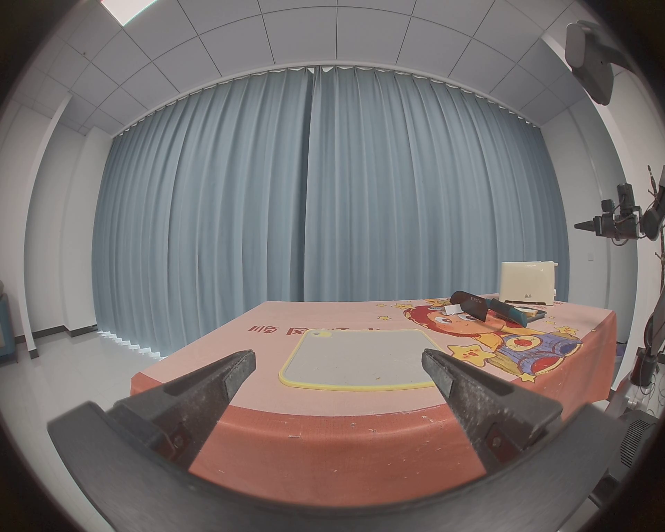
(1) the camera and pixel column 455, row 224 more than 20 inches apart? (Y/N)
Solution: Y.
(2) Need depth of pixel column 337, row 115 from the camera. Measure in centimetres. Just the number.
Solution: 80.7
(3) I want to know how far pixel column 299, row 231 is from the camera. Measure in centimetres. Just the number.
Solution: 87.5
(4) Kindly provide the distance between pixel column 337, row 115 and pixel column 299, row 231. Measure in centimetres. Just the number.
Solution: 67.6
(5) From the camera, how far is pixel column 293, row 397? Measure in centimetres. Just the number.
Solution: 17.6
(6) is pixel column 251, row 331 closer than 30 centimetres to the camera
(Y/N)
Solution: N.
